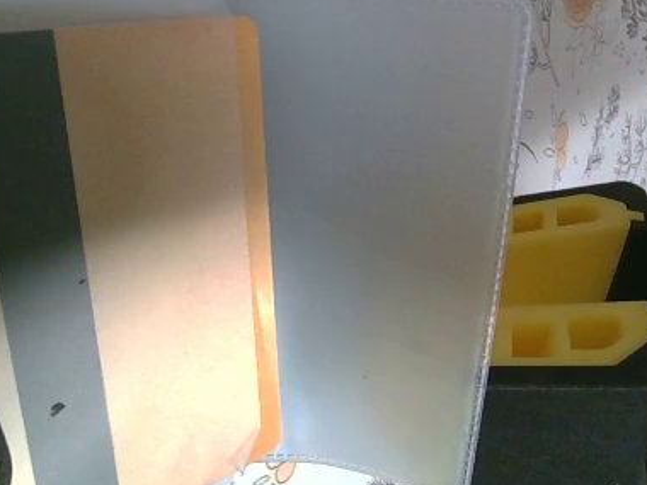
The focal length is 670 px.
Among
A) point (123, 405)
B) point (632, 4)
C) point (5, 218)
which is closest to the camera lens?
point (5, 218)

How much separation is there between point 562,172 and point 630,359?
17.3cm

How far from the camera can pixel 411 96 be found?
0.10 m

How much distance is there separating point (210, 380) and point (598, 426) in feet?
0.23

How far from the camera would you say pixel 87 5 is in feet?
0.31

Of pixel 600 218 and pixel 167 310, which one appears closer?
pixel 167 310

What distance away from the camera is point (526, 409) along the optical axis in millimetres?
123

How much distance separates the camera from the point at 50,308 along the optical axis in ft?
0.33

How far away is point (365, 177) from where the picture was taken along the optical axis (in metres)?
0.11

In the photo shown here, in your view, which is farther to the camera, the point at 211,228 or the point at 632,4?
the point at 632,4

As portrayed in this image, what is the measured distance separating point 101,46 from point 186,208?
0.100ft

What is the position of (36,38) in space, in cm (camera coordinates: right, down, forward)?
(-3.9, -2.8, 8.8)

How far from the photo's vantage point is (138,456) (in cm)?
11.9

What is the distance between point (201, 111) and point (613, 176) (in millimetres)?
276

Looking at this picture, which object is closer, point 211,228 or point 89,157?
point 89,157

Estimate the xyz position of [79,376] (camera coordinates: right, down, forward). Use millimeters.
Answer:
(-39, 21, 105)

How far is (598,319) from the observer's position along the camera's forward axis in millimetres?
131

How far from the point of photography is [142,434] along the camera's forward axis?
0.387 feet

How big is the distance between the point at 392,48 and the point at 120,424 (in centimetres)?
7.7

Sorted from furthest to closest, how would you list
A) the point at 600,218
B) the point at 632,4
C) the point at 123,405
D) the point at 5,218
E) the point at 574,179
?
the point at 632,4, the point at 574,179, the point at 600,218, the point at 123,405, the point at 5,218

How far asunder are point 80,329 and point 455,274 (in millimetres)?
61

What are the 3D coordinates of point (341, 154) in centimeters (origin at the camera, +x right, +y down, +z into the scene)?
(0.3, -1.6, 11.5)

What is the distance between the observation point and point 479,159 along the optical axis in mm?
102
